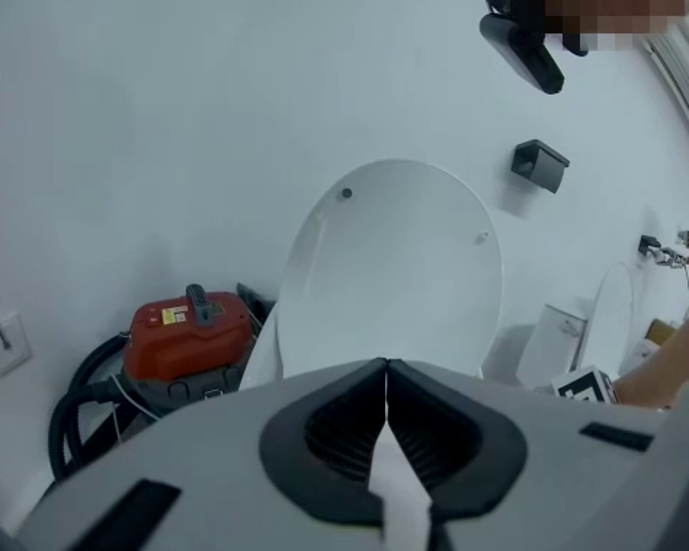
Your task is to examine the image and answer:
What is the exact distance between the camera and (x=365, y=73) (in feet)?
1.703

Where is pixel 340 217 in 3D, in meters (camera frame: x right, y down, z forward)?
(-0.007, -0.090, 0.332)

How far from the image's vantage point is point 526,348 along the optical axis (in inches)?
24.78

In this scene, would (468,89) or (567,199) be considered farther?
(567,199)

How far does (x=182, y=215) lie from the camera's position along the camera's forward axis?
683 mm

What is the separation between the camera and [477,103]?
0.513m

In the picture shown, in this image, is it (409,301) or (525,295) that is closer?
(409,301)

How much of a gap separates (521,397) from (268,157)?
0.755 metres

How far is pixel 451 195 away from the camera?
0.334 m

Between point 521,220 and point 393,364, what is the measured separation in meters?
0.828

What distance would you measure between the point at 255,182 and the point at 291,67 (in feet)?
1.286

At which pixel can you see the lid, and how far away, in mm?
(393,269), 350 mm

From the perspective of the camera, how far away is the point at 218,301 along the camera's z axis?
1.734 feet

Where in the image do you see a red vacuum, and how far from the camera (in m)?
[183, 335], 0.399 m

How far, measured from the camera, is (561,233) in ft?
2.002

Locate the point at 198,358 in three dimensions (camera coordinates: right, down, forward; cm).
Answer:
(-29.1, 16.6, 39.9)

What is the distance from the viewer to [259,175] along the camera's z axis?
2.086 ft

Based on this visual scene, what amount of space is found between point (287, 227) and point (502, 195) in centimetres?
72.8

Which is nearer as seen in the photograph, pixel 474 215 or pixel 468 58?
pixel 474 215
